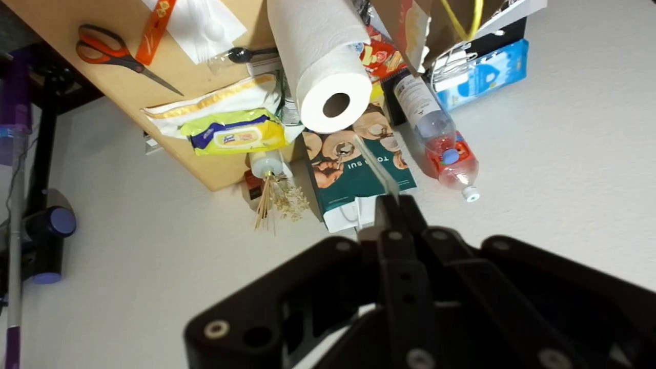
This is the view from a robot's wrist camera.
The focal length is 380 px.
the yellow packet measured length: 206 mm
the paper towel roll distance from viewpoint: 493 mm
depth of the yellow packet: 845 mm
